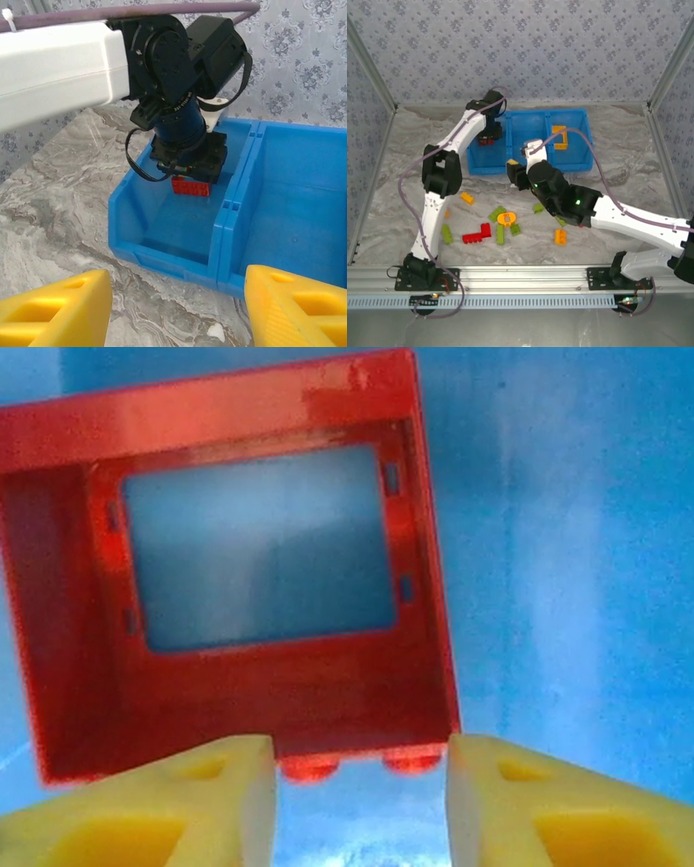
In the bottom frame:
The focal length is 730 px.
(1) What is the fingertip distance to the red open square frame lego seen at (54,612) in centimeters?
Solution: 5.7
